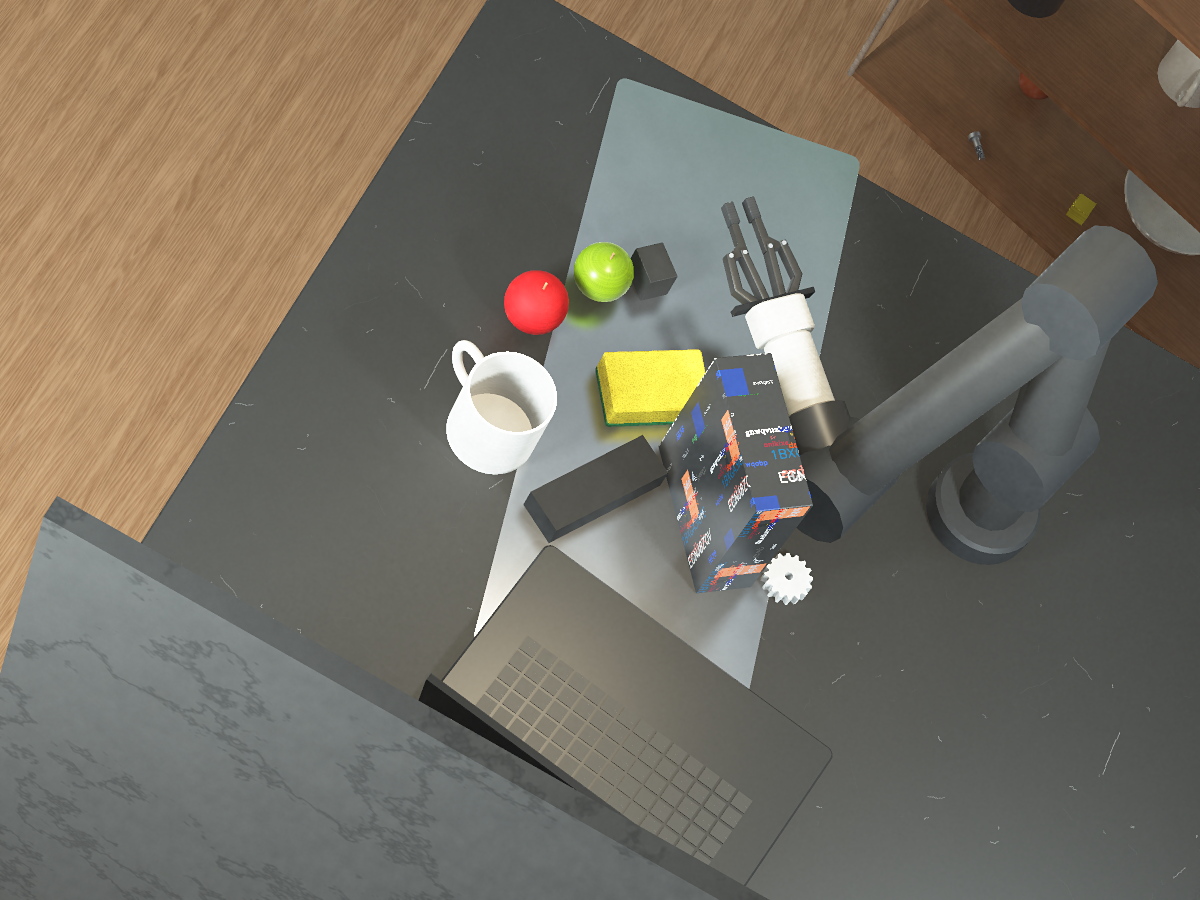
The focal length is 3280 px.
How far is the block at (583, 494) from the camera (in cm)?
335.2
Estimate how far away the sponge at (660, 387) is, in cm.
328.0
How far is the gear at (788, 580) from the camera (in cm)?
321.2
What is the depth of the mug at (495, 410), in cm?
317.2
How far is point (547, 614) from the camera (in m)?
3.122
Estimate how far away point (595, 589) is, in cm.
314.7
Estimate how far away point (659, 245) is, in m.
3.303
